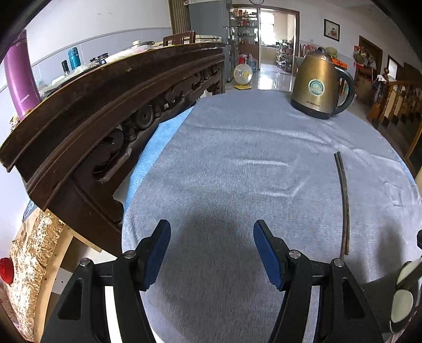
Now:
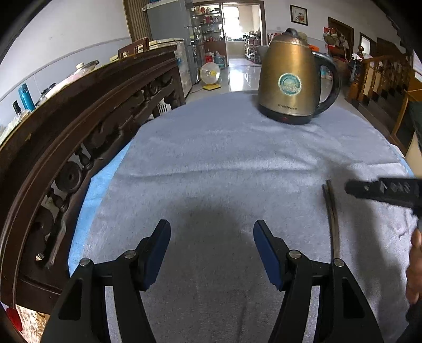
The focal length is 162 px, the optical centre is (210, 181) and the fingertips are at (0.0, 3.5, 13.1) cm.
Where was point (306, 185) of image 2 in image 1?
[323, 151]
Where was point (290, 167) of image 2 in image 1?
[313, 139]
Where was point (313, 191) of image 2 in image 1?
[328, 155]
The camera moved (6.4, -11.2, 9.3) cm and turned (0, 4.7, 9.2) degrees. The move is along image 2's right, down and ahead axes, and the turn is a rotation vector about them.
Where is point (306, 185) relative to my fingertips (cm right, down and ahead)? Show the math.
Match in image 1: (323, 151)
Lens distortion: too large to triangulate
Estimated depth ~ 22.2 cm
Right of the camera ~ 15.0 cm
Down from the camera ~ 0.7 cm
Offset = (right, down, depth) - fingertips = (15.0, 0.7, 22.2) - (0.0, 3.5, 13.1) = (15.0, -2.8, 9.1) cm
Between the fingers? no
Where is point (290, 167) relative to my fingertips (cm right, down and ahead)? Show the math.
Match in image 1: (313, 139)
Lens distortion: too large to triangulate
Estimated depth ~ 24.9 cm
Right of the camera ~ 13.5 cm
Down from the camera ~ -2.4 cm
Offset = (right, down, depth) - fingertips = (13.5, -2.4, 24.9) - (0.0, 3.5, 13.1) = (13.5, -5.9, 11.8) cm
Between the fingers? no
